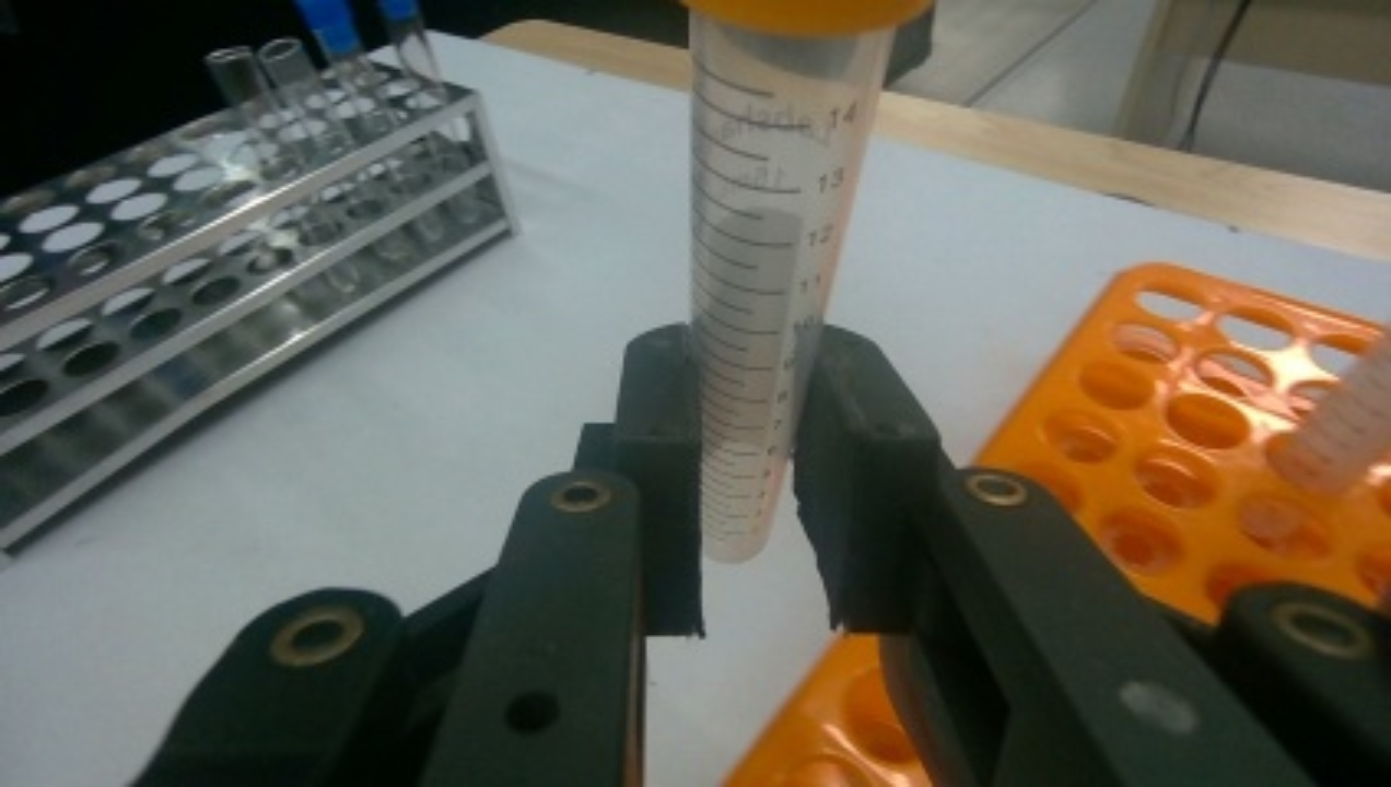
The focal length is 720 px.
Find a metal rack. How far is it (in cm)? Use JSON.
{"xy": [205, 237], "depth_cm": 25.2}
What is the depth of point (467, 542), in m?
0.233
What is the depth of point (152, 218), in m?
0.258
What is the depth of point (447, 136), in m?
0.327
